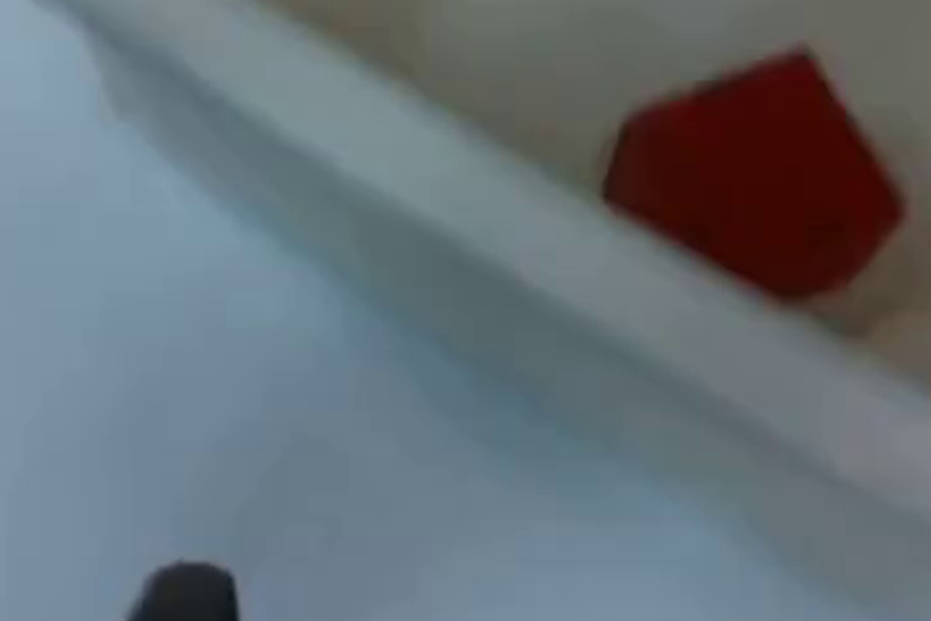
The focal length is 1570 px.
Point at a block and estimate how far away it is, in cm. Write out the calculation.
Position in the image: (753, 169)
Edges: (685, 92), (820, 294)
Apparent size = √((820 - 685)² + (294 - 92)²) = 243 px
Real size ≈ 5.9 cm
Depth = focal length · real size / apparent size = 1570 · 5.9 / 243 = 38.1 cm
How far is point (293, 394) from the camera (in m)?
0.426
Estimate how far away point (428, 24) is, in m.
0.464
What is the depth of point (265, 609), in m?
0.405
